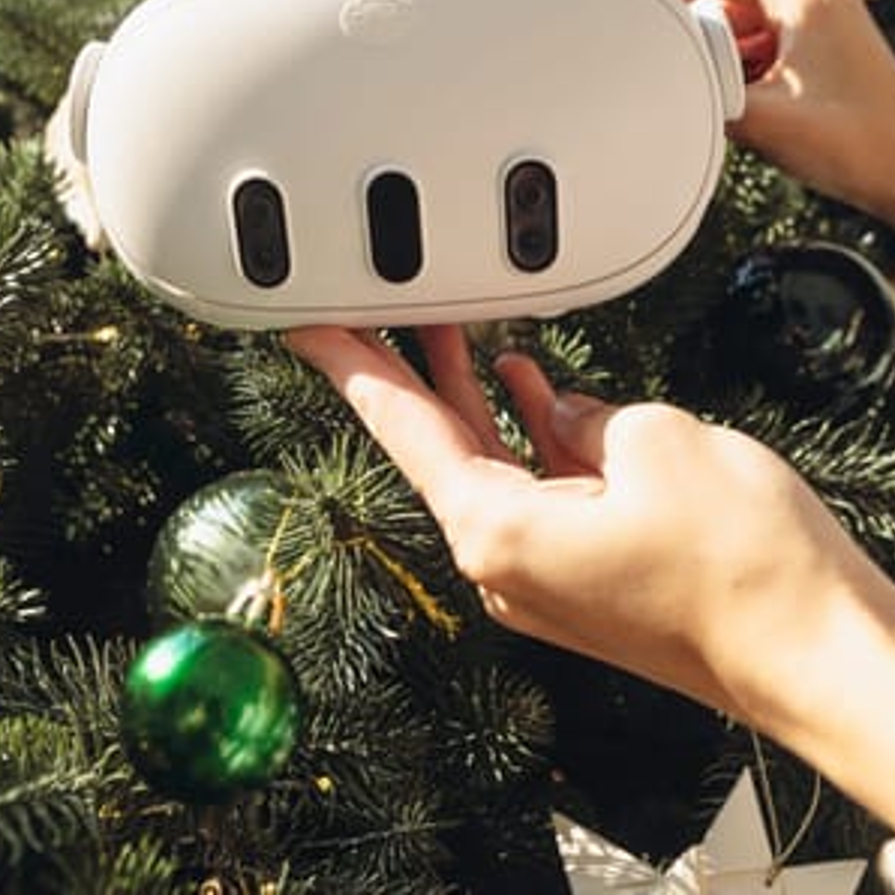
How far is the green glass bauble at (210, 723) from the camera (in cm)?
28.1
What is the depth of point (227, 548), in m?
0.361
